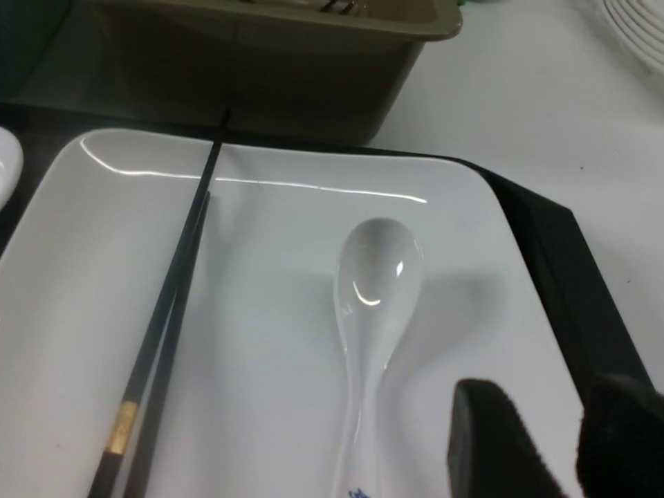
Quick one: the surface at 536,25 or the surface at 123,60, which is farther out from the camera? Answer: The surface at 536,25 is more distant.
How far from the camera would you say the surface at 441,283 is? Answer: About 31.2 cm.
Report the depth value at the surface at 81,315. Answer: Roughly 26.2 cm from the viewpoint.
